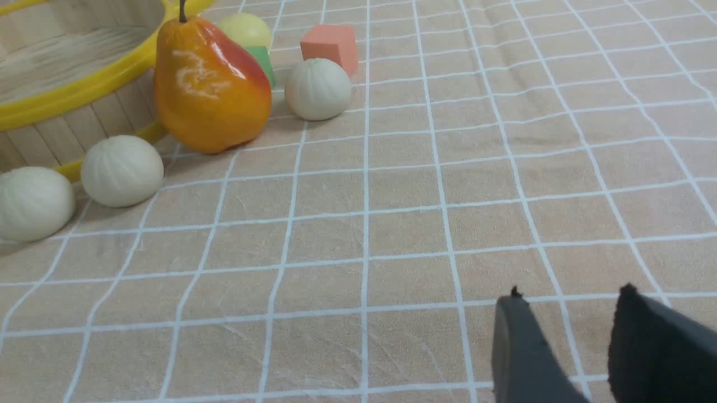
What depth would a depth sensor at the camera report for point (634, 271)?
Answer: 0.255 m.
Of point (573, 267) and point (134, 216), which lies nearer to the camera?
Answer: Point (573, 267).
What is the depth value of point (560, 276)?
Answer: 0.258 m.
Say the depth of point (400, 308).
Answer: 0.257 m.
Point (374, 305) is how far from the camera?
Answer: 0.260 m.
